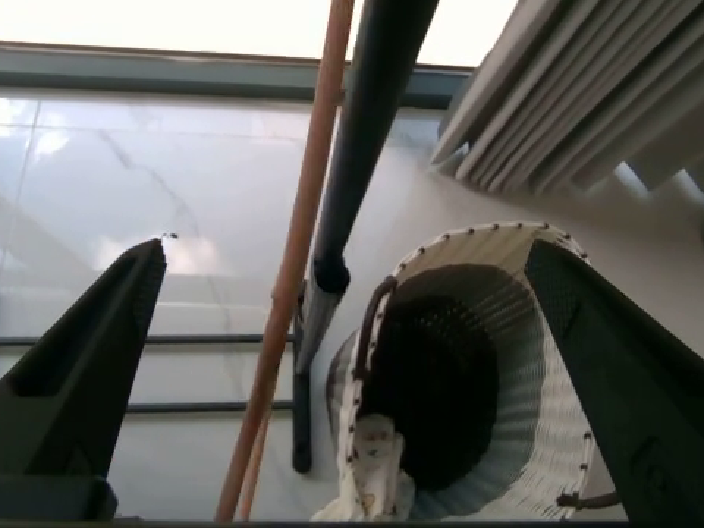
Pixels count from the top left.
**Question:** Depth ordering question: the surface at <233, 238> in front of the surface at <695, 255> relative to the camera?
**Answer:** yes

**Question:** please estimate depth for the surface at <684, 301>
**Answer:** 126.9 cm

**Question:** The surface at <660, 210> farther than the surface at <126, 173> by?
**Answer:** 22.2 cm

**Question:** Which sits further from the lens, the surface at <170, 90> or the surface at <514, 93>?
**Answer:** the surface at <170, 90>

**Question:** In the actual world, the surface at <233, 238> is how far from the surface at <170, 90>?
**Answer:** 43.1 cm

